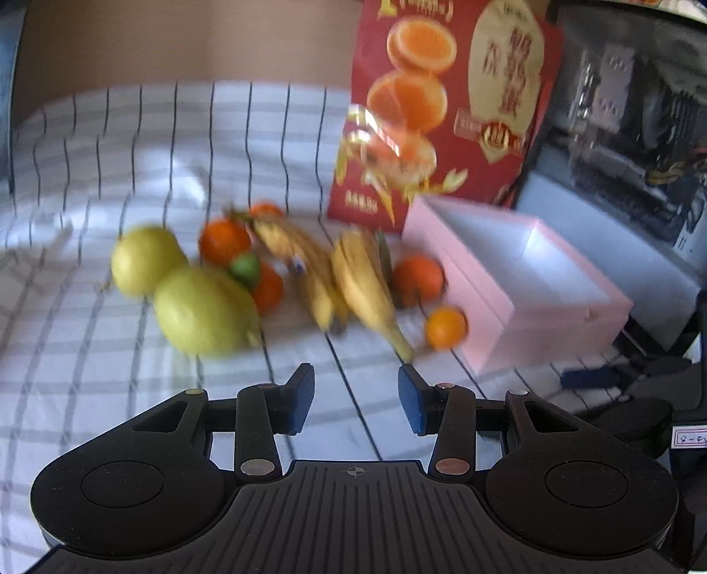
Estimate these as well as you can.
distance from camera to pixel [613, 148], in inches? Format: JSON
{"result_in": 12.1}
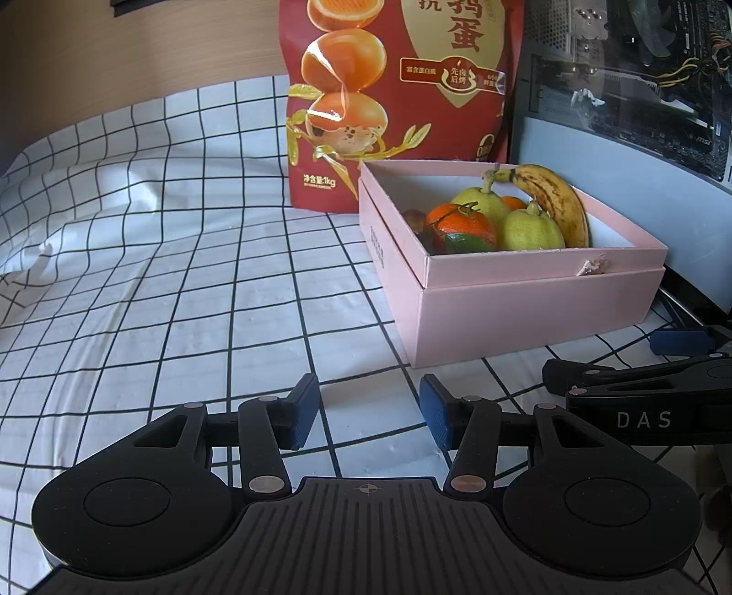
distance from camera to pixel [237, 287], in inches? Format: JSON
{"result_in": 9.8}
